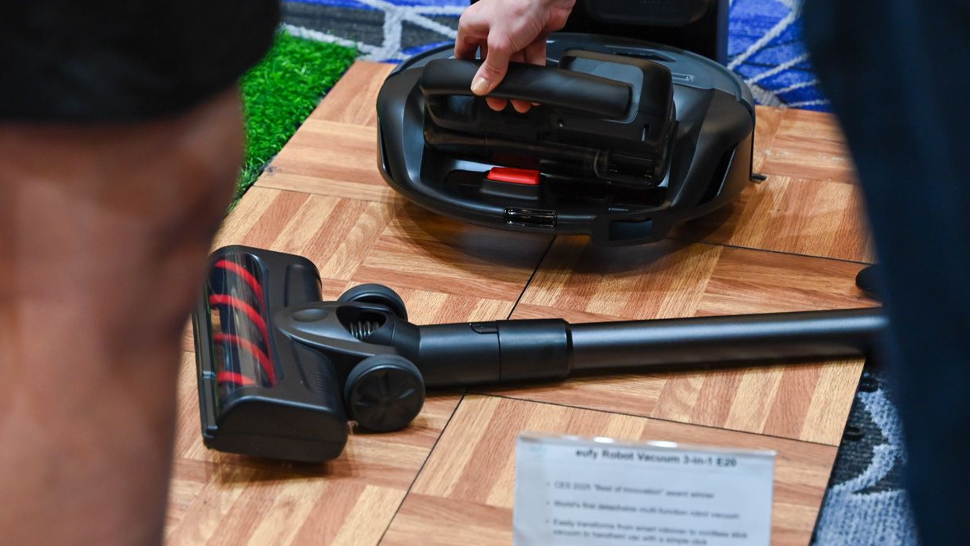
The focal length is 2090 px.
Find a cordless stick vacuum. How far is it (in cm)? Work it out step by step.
Position in the image: (392, 359)
Edges: (200, 365), (883, 329)
Span in pixels = √((883 − 200)² + (365 − 329)²) = 684 px
True span ≈ 58.7 cm
Depth = focal length × true span ÷ span in pixels = 2090 × 58.7 ÷ 684 = 179.4 cm
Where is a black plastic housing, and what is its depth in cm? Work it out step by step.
Position in the image: (569, 140)
Edges: (380, 140), (752, 137)
Span in pixels = √((752 − 380)² + (140 − 137)²) = 372 px
True span ≈ 35.0 cm
Depth = focal length × true span ÷ span in pixels = 2090 × 35.0 ÷ 372 = 196.6 cm
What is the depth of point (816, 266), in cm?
201.7
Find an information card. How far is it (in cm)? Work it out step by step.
Position in the image: (639, 492)
Edges: (516, 487), (768, 498)
Span in pixels = √((768 − 516)² + (498 − 487)²) = 252 px
True span ≈ 18.8 cm
Depth = focal length × true span ÷ span in pixels = 2090 × 18.8 ÷ 252 = 155.9 cm
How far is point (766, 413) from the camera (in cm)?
180.3
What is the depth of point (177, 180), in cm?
115.9
